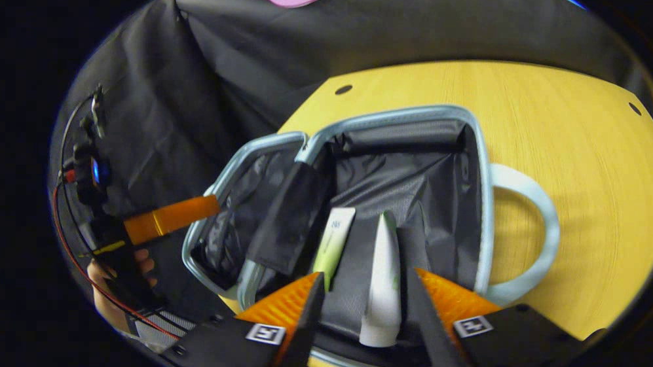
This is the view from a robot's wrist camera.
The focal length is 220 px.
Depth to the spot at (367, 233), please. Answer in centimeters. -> 25.1
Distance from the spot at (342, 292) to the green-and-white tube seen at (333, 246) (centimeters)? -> 6.8
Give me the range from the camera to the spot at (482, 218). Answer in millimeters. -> 130
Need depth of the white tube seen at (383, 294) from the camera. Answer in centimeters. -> 14.3
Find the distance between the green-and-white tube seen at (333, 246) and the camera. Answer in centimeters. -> 25.2
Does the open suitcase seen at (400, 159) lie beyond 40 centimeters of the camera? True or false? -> false
